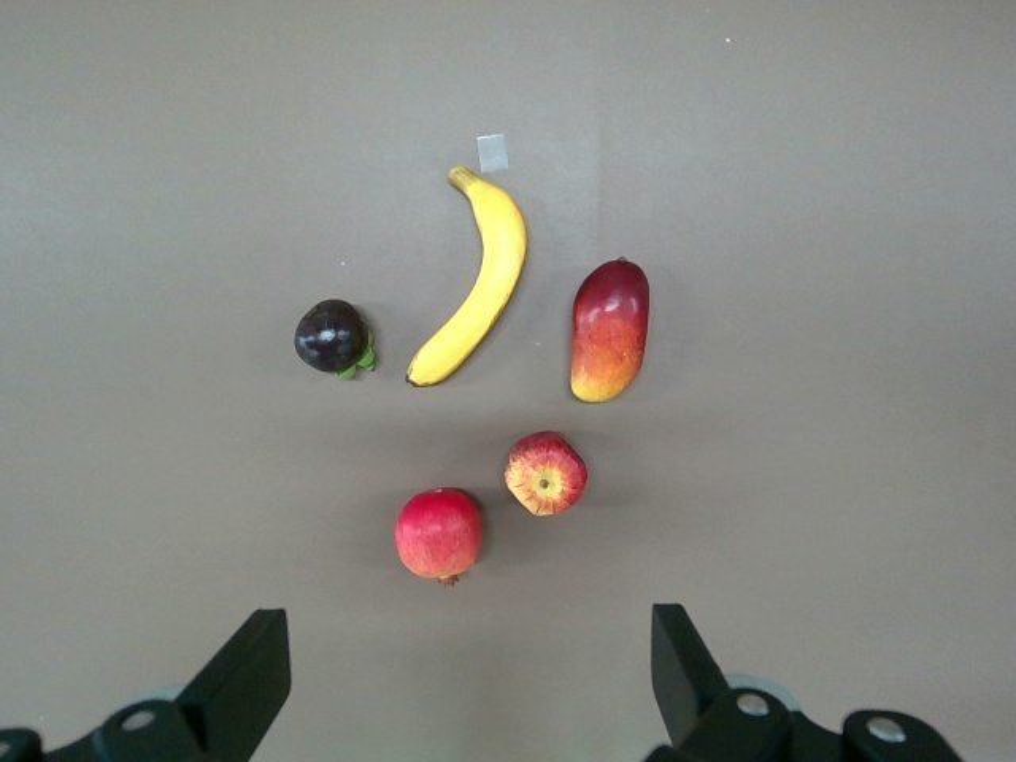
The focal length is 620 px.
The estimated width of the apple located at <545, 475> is 7 cm.
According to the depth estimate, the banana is 52 cm from the camera.
